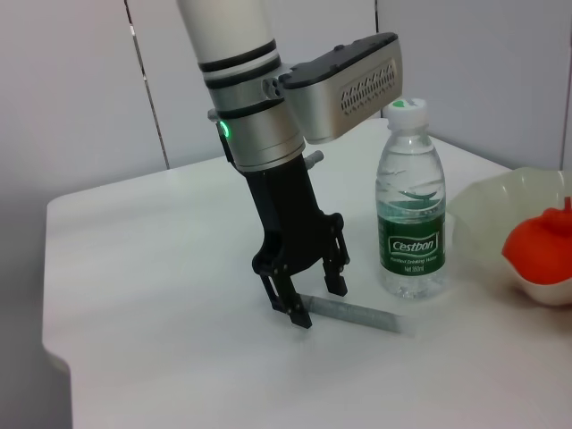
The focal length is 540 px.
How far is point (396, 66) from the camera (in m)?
0.37
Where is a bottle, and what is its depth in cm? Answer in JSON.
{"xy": [409, 183], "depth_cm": 45.3}
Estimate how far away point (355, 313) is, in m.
0.48
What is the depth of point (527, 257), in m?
0.46
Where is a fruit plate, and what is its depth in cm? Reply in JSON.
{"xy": [489, 209], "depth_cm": 56.0}
